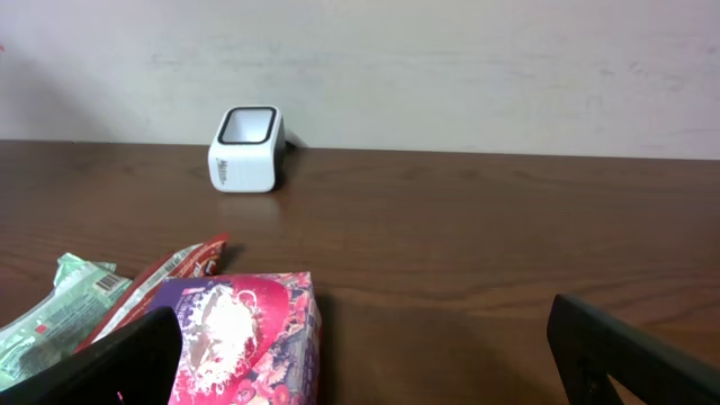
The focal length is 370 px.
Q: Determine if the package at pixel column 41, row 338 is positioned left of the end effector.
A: Yes.
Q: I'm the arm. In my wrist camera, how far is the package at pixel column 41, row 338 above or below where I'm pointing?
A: Down: 0.123 metres.
